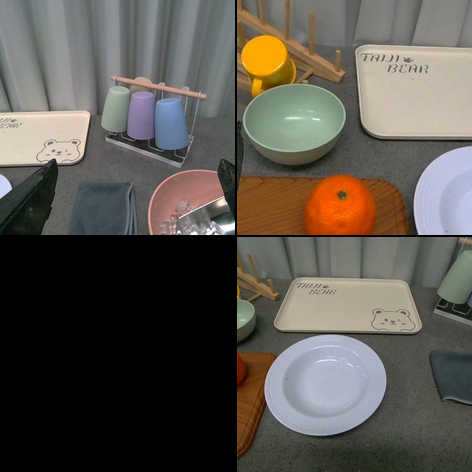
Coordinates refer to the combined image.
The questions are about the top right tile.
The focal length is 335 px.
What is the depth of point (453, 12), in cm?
67.2
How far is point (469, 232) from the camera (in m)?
0.37
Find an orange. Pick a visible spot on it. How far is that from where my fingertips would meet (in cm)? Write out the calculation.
Where the fingertips would meet: pixel (382, 140), depth ≈ 10.2 cm
Orange: pixel (340, 215), depth ≈ 30.4 cm
Ahead = object depth - fingertip depth = 30.4 - 10.2 = 20.2 cm
Right of the fingertips ≈ -1.8 cm
Down from the fingertips ≈ 10.5 cm
Straight-line distance = √(ahead² + right² + down²) = √(20.2² + (-1.8)² + 10.5²) = 22.8 cm
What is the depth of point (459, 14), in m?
0.68
